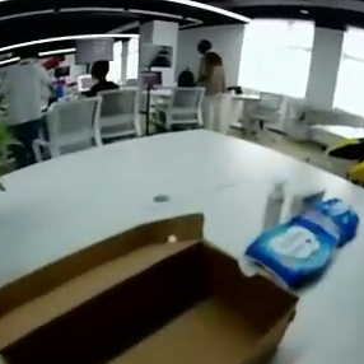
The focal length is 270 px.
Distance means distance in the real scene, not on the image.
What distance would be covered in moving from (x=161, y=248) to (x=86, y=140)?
2164 millimetres

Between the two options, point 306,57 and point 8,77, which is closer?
point 8,77

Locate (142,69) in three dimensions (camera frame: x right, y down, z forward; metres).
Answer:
(-0.606, -1.699, 3.731)

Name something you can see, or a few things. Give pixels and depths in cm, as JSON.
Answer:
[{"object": "blue soft pack", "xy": [303, 242], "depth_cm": 44.7}, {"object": "white table", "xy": [168, 175], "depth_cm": 82.2}, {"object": "brown cardboard shoe box", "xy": [150, 327], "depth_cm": 31.2}]

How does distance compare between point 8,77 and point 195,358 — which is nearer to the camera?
point 195,358

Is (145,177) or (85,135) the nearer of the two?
(145,177)

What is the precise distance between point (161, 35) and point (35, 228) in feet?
21.748

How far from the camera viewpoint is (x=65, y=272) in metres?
0.375

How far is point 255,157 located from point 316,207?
1.649 feet

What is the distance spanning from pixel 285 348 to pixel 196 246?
0.609 feet

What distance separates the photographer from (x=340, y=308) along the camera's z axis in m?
0.343

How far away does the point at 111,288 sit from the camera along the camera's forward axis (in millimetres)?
272

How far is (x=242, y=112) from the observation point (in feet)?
16.352

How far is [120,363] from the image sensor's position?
0.260m

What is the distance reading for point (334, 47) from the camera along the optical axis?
4.151 metres

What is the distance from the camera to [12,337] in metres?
0.198

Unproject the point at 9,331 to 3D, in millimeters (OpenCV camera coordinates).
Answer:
(-200, 149, 221)

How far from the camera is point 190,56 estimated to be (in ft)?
21.261
